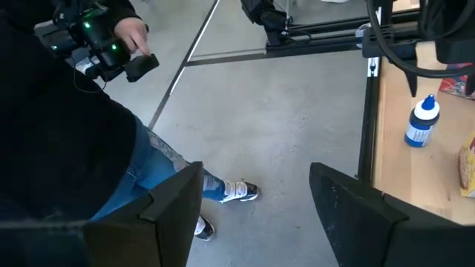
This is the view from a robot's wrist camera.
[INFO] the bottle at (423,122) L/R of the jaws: right
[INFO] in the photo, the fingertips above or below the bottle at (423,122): below
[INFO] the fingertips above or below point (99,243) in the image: above
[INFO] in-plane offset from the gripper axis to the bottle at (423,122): 10.4 inches to the right; 2.2 inches down
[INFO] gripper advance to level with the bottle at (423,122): 9.4 inches
